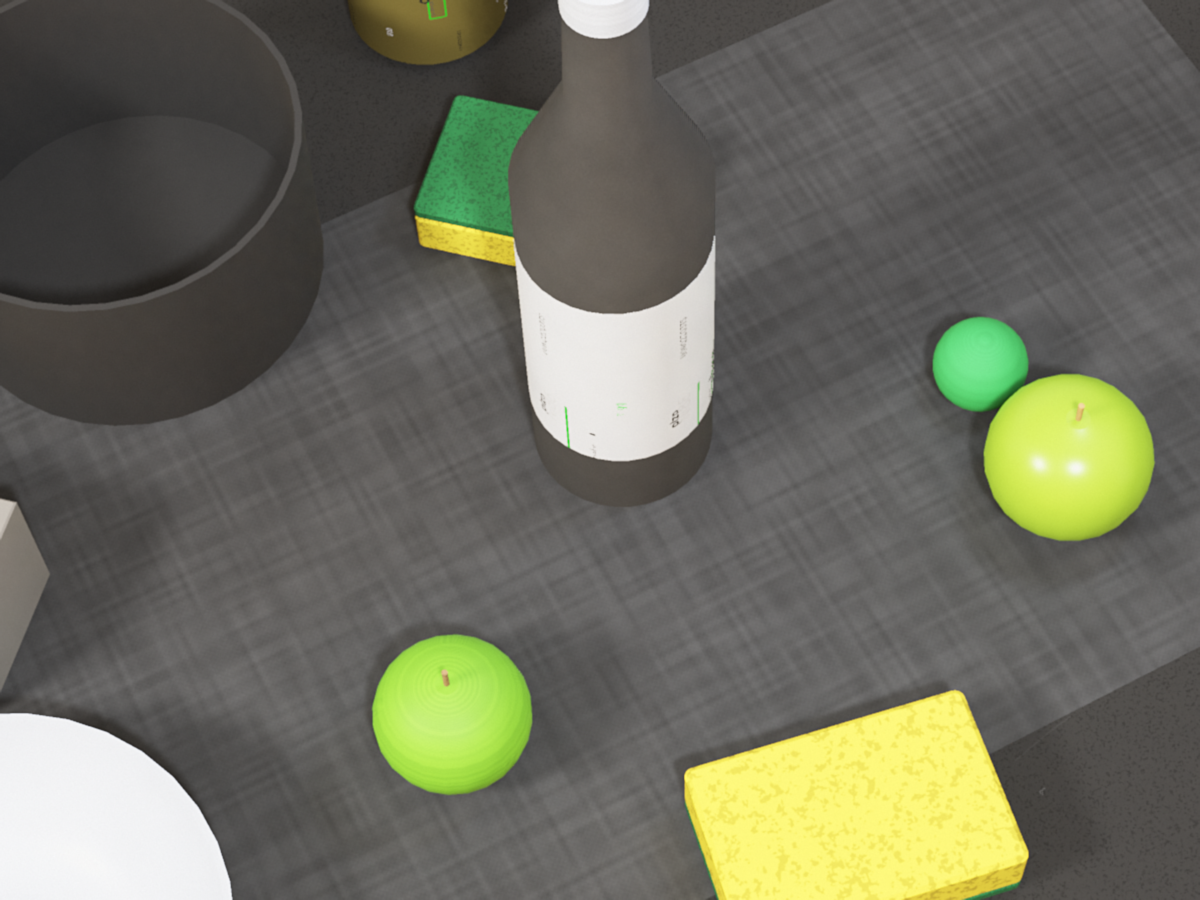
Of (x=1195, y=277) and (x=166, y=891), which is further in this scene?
(x=1195, y=277)

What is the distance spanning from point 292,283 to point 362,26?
0.511ft

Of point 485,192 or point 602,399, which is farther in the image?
point 485,192

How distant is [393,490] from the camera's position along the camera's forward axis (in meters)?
1.120

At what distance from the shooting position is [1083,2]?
1237 mm

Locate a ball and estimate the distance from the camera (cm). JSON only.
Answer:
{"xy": [980, 364], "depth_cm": 109.9}

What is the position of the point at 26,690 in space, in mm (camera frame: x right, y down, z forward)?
(-233, 98, 1079)

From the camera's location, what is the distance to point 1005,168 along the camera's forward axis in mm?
1192

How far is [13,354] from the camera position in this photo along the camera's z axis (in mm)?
1104

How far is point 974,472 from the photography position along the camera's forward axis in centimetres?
111.6

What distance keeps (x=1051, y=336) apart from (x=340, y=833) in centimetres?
37.3

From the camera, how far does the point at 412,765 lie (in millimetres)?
1016

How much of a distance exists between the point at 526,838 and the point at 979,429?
26.3 cm

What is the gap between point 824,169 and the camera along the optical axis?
47.03 inches

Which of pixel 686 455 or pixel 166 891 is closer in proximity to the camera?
pixel 166 891

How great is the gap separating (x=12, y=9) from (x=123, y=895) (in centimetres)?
38.2

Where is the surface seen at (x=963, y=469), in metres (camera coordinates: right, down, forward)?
(0.153, 0.008, 1.117)

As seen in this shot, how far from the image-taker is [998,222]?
1.178 metres

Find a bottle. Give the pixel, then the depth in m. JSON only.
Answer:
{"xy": [615, 267], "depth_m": 0.955}
